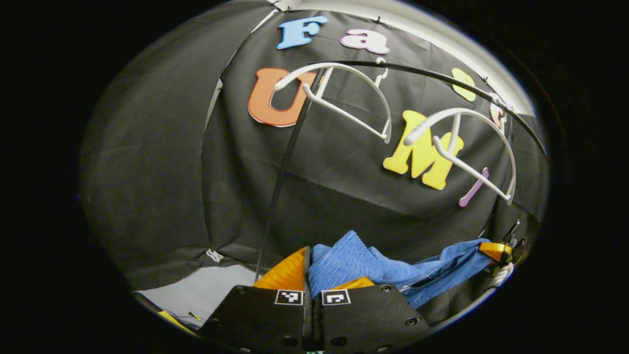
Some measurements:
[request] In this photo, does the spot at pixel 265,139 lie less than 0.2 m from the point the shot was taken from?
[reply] No.
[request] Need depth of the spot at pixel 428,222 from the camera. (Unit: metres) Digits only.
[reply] 0.576
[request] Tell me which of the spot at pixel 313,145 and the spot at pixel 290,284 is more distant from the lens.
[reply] spot at pixel 313,145
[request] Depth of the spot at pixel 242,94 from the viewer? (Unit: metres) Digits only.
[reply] 0.491
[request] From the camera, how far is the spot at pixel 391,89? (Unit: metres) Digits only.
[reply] 0.452
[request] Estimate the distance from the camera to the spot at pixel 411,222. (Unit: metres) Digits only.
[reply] 0.594
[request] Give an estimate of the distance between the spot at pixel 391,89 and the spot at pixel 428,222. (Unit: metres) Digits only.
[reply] 0.685
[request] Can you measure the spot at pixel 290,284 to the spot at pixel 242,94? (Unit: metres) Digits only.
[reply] 0.683
